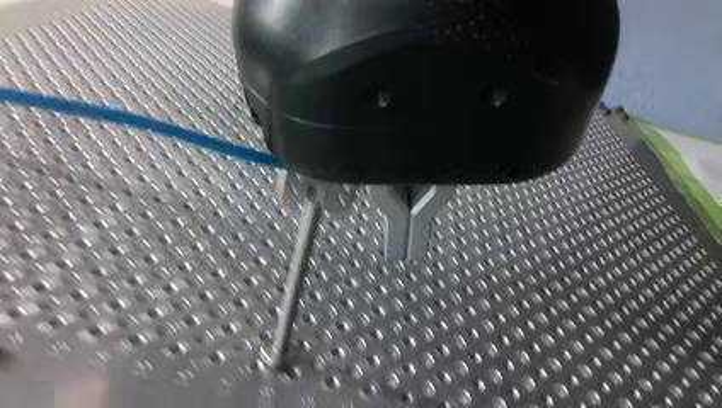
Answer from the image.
Point (33, 198) sits thirty-three centimetres from the camera.
Measured from the camera, point (649, 51) is eighty-three centimetres away.
distance from the post located at (293, 272) to point (11, 84) is roughly thirty-seven centimetres
Between point (671, 133) and the post located at (293, 272), the one more in the foreground is the post located at (293, 272).
Straight-line distance, point (491, 194) to point (33, 198): thirty-six centimetres.
The Euclidean distance from point (671, 133) to point (649, 51) measures fourteen centimetres.
Point (491, 194) has a depth from the camera of forty-eight centimetres.
